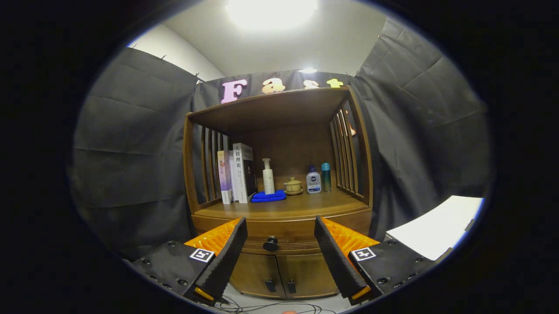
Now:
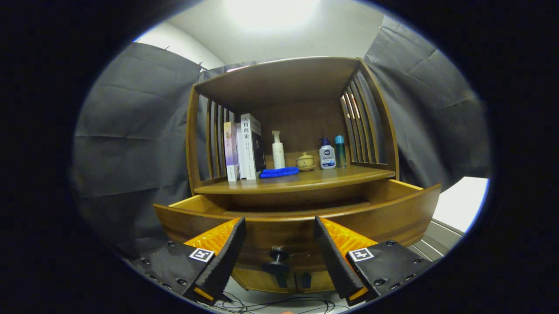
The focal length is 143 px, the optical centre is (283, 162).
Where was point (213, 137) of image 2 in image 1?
[208, 163]
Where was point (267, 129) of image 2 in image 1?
[259, 153]
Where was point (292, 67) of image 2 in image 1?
[281, 100]
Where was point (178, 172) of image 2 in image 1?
[176, 186]
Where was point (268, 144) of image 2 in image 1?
[259, 169]
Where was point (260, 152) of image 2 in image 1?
[252, 177]
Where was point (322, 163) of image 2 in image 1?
[308, 188]
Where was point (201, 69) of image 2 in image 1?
[198, 80]
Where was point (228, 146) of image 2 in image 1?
[221, 173]
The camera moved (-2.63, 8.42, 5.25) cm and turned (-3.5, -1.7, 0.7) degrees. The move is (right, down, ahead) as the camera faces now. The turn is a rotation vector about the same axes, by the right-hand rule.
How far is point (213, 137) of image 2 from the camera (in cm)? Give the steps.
Same point in image 1: (208, 163)
Lens distortion: too large to triangulate
Depth by eye ≈ 50.3 cm
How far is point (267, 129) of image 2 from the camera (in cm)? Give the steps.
Same point in image 1: (259, 153)
Lens distortion: too large to triangulate
Depth by eye ≈ 67.1 cm
